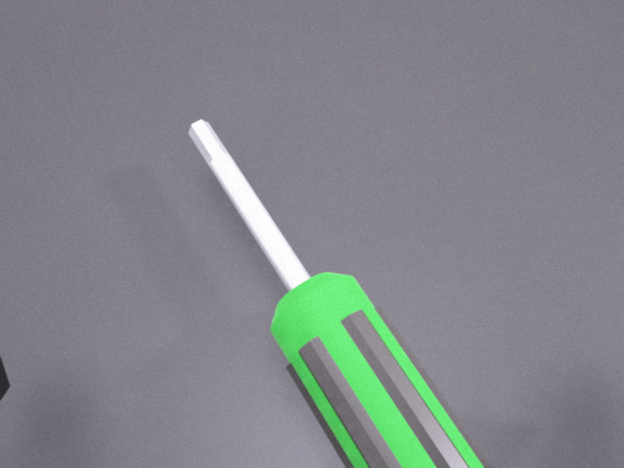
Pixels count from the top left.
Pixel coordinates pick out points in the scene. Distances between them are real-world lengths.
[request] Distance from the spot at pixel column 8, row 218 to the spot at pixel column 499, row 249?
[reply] They're about 10.5 centimeters apart.
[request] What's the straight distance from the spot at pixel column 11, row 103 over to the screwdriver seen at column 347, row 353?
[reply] 10.2 centimeters
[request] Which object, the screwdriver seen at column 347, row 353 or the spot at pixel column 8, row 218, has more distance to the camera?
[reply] The spot at pixel column 8, row 218, by depth.
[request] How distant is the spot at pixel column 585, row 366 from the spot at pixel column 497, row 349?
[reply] Just about 1.7 centimeters.
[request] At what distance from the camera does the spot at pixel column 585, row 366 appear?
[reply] The camera is 10.9 centimeters from the spot at pixel column 585, row 366.
